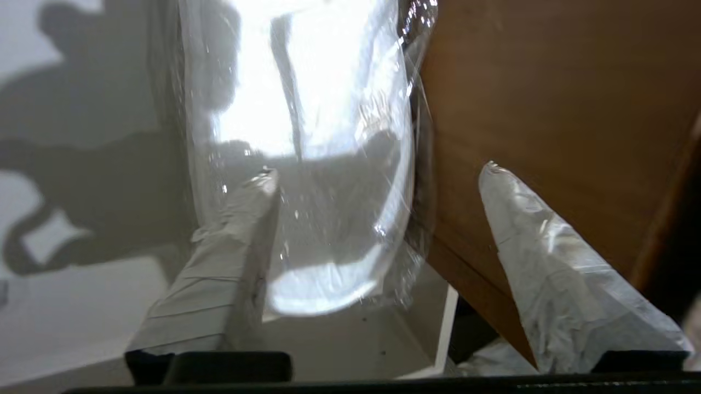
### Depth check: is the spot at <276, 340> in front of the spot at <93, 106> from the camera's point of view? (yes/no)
No.

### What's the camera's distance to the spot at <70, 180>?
Roughly 33.0 cm.

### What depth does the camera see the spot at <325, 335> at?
Roughly 48.4 cm.

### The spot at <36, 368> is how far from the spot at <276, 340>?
Roughly 26.7 cm.

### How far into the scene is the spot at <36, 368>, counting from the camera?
Roughly 39.4 cm.

